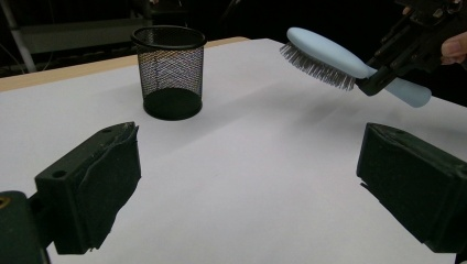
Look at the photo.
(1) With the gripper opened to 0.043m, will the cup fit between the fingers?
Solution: no
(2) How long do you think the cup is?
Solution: 0.13m
